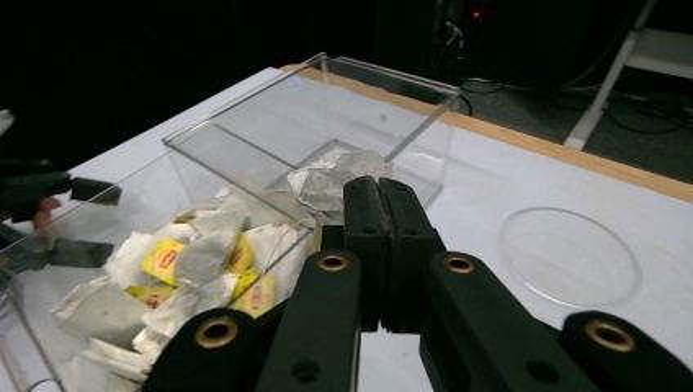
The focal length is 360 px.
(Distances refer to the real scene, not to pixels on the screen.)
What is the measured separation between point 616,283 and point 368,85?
275 millimetres

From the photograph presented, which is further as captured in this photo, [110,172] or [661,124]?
[661,124]

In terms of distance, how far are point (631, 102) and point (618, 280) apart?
183.5 cm

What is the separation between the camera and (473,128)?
1.562 feet

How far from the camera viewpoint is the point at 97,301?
210 mm

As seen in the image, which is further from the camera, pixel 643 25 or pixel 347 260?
pixel 643 25

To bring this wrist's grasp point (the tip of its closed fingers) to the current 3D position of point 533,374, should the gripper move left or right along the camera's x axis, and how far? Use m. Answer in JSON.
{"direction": "right", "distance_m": 0.018}

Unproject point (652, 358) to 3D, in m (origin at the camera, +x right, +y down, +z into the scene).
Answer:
(0.045, 0.024, 0.052)

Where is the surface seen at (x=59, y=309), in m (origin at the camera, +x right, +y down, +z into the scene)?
(-0.165, 0.066, 0.203)

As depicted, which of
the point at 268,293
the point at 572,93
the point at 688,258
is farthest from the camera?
the point at 572,93

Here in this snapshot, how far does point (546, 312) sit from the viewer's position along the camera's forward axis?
26.9cm

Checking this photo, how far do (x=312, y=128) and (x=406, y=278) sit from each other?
0.344 meters

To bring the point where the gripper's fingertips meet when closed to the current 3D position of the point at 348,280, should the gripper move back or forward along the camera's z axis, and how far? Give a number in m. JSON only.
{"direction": "back", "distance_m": 0.044}

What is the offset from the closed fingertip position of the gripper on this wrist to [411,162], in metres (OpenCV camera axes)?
(0.042, -0.032, 0.163)

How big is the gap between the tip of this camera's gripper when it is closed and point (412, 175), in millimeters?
185

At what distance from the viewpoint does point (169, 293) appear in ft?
0.770

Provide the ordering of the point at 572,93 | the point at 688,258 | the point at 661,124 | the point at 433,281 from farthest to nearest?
the point at 572,93
the point at 661,124
the point at 688,258
the point at 433,281

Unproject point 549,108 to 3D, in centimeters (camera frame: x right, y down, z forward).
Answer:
(96.0, -41.0, 166.2)

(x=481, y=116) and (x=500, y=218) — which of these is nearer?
(x=500, y=218)

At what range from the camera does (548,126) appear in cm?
155.9

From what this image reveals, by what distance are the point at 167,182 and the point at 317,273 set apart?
0.258 m

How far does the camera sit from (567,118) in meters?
1.598

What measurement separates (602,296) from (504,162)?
0.554ft

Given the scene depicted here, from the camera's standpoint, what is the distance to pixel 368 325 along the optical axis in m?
0.082

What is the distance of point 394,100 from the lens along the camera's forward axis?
34.5 centimetres

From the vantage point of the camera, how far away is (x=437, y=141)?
0.306 metres

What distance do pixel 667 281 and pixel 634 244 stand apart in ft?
0.124
